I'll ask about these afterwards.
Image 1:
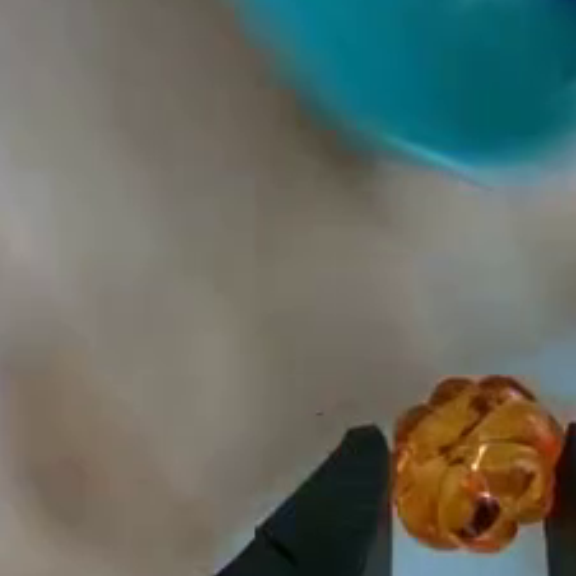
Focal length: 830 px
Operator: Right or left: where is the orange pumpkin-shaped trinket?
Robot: right
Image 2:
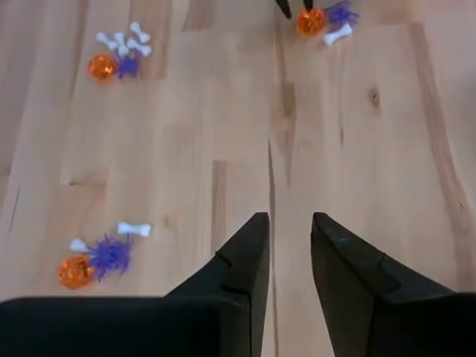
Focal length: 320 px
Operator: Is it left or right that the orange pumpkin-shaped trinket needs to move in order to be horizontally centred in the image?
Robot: right
